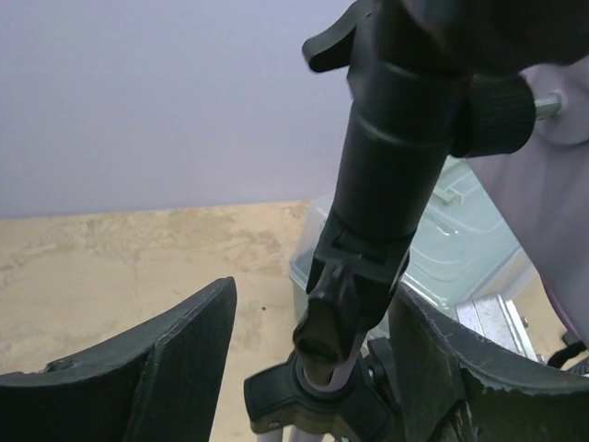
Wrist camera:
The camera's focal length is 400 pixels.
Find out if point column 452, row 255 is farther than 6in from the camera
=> Yes
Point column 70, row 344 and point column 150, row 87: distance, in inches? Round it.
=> That's roughly 14in.
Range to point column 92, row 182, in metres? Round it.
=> 0.66m, roughly.
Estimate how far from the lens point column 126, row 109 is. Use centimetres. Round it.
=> About 59cm from the camera.
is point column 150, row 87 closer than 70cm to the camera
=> Yes
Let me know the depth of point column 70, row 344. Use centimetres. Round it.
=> Close to 52cm.
